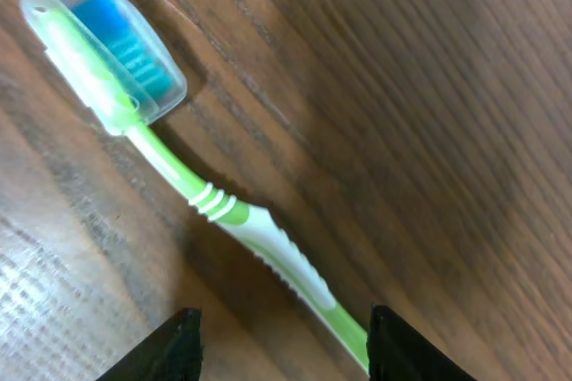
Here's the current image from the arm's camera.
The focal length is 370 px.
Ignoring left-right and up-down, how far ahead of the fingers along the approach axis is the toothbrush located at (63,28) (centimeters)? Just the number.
2.4
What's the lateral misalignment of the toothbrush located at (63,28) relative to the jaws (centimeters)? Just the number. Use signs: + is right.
-5.0
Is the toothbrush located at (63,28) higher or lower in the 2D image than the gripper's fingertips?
higher
